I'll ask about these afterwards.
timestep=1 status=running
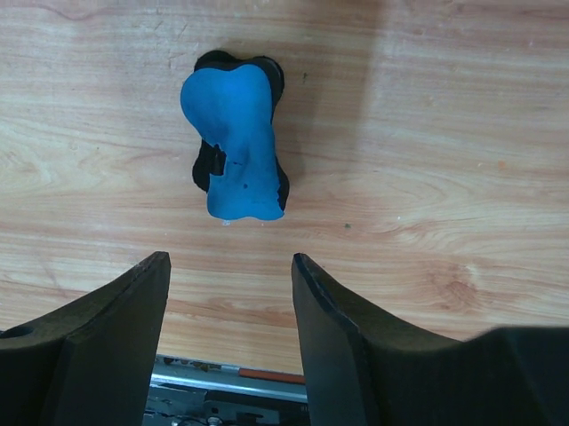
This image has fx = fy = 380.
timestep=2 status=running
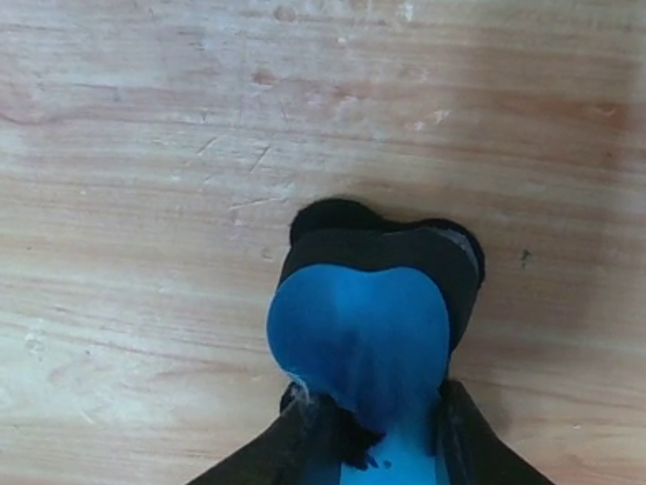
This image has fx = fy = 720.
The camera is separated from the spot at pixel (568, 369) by 146 mm.
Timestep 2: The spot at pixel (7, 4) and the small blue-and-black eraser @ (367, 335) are 82 mm apart.
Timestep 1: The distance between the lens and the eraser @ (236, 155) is 156 mm.
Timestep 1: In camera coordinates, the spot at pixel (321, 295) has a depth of 102 mm.
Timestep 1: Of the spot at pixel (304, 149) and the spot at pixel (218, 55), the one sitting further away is the spot at pixel (304, 149).
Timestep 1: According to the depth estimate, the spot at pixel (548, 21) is 142 mm from the camera.
